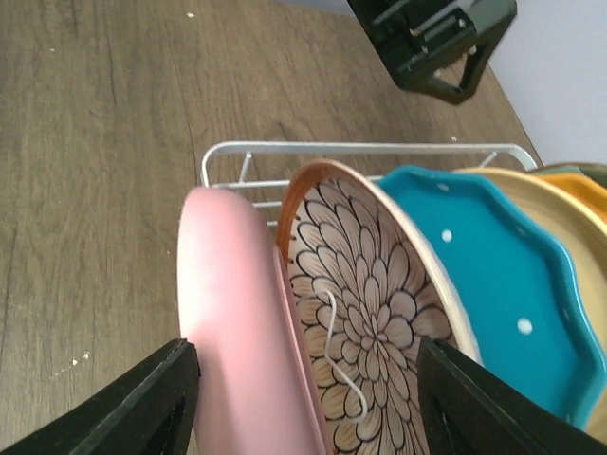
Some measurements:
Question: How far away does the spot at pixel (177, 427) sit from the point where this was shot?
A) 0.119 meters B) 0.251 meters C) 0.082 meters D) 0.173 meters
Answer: C)

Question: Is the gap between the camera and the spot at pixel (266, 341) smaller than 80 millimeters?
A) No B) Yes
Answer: A)

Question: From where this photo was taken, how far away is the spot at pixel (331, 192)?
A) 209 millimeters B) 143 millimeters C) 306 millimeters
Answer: A)

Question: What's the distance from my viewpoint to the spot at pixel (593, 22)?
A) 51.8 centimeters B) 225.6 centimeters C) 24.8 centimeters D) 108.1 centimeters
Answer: A)

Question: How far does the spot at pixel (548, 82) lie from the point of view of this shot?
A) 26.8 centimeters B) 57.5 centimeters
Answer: B)

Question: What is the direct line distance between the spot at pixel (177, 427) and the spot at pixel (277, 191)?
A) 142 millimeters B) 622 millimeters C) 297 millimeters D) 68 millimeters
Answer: C)

